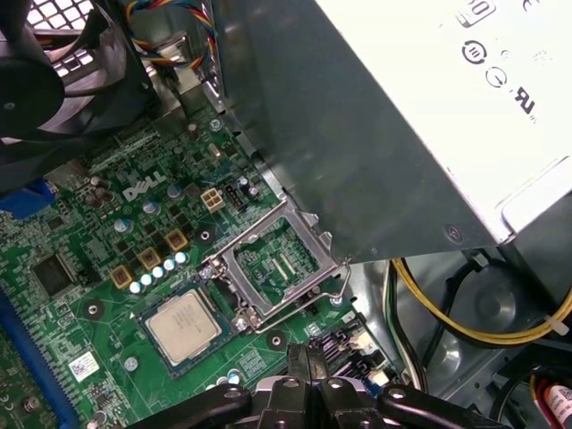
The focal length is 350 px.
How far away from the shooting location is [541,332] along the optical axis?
15.9 cm

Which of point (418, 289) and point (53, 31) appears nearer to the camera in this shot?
point (53, 31)

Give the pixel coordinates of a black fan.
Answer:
(45,80)

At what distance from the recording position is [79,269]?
0.668 feet

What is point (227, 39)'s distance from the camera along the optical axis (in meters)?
0.16

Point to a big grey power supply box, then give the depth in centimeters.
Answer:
(402, 117), 8.4 centimeters

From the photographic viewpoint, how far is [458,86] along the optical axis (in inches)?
3.39

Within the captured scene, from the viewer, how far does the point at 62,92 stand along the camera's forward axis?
128 millimetres

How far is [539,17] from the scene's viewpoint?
0.09 metres

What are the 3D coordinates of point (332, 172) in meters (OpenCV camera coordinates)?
(0.019, -0.019, 0.143)

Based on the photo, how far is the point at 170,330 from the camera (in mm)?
199

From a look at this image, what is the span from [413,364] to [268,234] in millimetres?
117

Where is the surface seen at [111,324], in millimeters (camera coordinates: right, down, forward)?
(-100, 61, 200)

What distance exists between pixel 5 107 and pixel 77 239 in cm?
10.5

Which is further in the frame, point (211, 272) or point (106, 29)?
point (211, 272)

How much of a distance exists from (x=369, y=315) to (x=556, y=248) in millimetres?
114

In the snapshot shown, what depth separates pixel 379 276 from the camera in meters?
0.23

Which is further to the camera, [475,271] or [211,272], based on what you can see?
[475,271]
